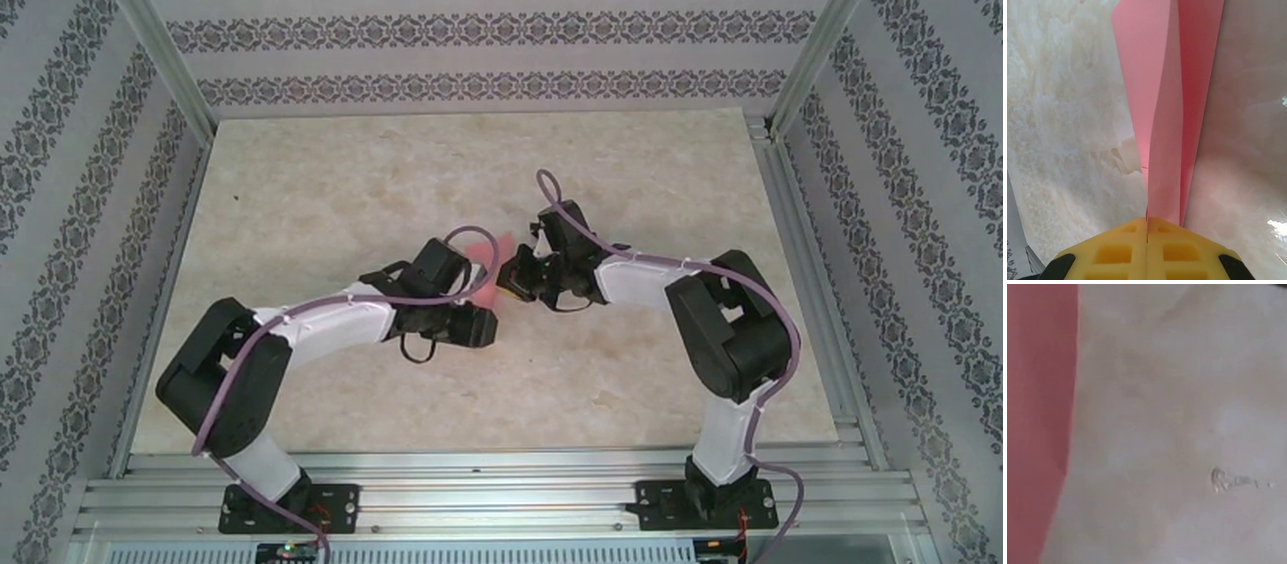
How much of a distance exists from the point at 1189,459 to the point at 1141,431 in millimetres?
15

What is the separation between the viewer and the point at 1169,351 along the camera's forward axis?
0.145 meters

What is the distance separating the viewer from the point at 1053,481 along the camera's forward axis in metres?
0.128

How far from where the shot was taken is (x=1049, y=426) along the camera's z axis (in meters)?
0.129

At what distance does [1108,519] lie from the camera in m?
0.134

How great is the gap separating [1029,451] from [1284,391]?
0.244 feet

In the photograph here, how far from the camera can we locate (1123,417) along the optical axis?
13.8 cm

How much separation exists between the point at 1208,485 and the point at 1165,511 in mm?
14

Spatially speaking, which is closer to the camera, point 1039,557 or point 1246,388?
point 1039,557

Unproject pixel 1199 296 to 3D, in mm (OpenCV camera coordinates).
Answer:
(13, -32, 151)

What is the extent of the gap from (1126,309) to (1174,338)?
0.048 feet

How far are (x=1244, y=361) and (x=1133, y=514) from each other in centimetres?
5.1

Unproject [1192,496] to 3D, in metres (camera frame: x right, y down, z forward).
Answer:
(0.011, 0.019, 0.146)

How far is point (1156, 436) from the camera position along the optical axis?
0.466 feet

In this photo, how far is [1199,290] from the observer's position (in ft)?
0.495

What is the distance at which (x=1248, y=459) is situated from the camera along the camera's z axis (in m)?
0.155

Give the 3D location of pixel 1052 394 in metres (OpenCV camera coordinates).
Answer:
(-0.022, -0.007, 0.130)

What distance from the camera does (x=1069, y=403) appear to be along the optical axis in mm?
132

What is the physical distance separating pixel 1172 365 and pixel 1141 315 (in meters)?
0.014
